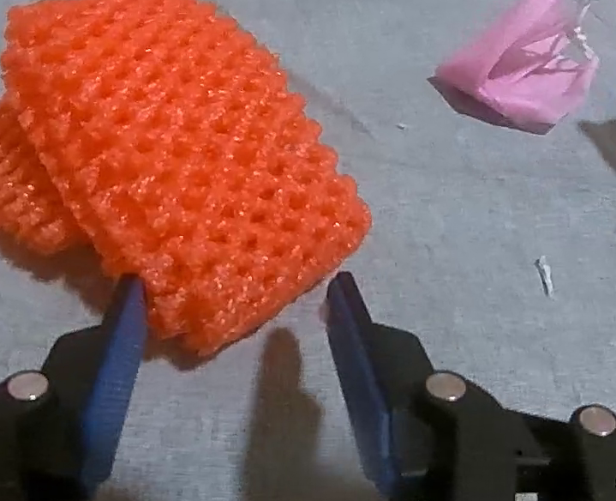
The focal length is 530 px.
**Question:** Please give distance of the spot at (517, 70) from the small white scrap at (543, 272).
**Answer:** About 114mm.

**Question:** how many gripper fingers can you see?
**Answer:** two

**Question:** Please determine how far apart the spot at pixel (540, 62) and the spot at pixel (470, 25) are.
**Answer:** Estimated: 60mm.

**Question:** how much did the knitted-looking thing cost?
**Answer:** can't tell from the photo

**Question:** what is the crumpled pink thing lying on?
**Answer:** it's lying on a grey cloth-like surface.

